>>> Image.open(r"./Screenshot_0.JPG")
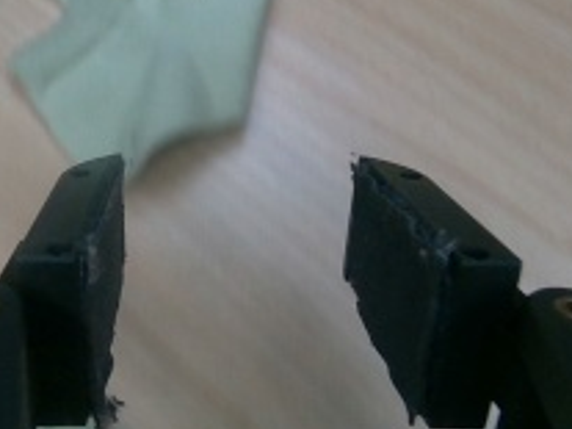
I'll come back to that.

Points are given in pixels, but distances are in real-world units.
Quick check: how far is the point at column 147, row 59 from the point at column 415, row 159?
9.1 centimetres
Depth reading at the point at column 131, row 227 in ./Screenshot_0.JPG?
17.6 centimetres
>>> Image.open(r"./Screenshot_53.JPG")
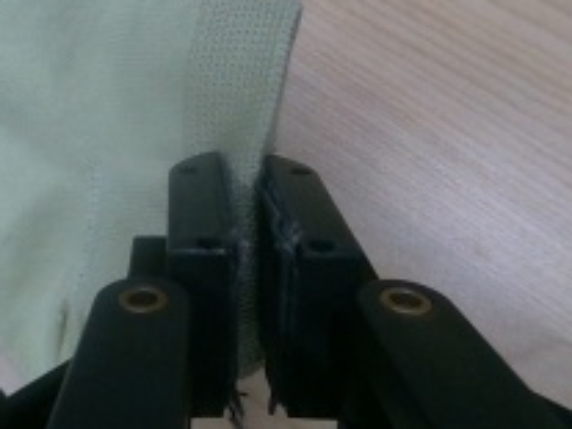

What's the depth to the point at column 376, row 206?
16.6 centimetres
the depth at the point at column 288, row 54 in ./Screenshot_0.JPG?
20.4 centimetres
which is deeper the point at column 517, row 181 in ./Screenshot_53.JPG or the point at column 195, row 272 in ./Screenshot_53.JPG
the point at column 517, row 181 in ./Screenshot_53.JPG
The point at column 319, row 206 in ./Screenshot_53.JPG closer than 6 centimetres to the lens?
no
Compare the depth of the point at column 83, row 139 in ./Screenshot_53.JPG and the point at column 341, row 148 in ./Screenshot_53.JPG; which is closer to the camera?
the point at column 83, row 139 in ./Screenshot_53.JPG
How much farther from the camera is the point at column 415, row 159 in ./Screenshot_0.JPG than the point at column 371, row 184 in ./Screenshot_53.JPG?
3.1 centimetres
